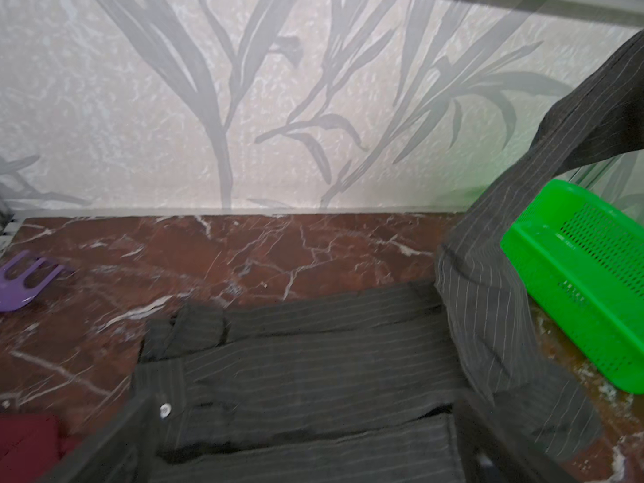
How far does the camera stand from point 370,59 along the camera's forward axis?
0.470m

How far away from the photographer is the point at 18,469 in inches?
10.65

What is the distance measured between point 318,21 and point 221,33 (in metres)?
0.136

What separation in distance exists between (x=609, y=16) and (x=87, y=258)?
906 mm

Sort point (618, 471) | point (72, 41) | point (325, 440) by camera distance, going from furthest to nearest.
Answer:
point (618, 471)
point (72, 41)
point (325, 440)

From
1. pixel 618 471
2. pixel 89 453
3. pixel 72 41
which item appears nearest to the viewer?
pixel 89 453

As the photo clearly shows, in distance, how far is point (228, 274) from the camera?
48.1 cm

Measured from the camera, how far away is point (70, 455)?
6.6 centimetres

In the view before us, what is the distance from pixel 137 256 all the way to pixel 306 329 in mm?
298

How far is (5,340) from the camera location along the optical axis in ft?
1.177

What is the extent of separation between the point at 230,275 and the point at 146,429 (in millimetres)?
406

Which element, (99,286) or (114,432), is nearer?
(114,432)

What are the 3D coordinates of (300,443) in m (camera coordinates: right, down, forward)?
(-0.026, 0.216, 0.342)

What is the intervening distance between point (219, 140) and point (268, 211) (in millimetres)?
157

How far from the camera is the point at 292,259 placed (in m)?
0.525

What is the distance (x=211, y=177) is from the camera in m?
0.552

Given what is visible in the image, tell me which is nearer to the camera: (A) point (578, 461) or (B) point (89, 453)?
(B) point (89, 453)

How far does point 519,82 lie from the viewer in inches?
21.64

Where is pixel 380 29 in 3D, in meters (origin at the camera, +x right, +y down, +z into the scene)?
(0.085, -0.293, 0.444)

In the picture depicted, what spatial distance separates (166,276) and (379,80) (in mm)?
454

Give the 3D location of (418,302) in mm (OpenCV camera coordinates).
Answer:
(153, 91, 489)

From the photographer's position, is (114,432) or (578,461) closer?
(114,432)

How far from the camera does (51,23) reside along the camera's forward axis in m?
0.354
